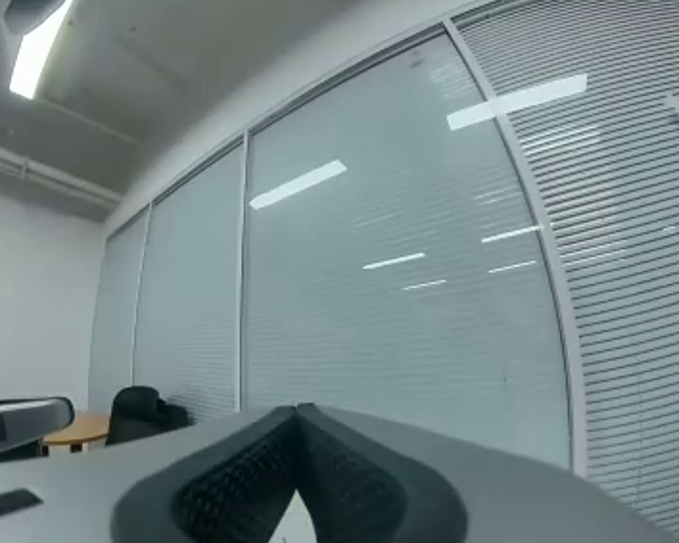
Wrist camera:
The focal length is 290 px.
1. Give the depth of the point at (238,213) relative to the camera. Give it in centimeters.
About 135 cm
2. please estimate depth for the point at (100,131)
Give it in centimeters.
About 234 cm
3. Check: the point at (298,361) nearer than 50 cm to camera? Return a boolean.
False
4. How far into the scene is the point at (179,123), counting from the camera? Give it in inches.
About 82 in
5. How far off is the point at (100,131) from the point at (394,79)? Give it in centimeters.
About 320 cm
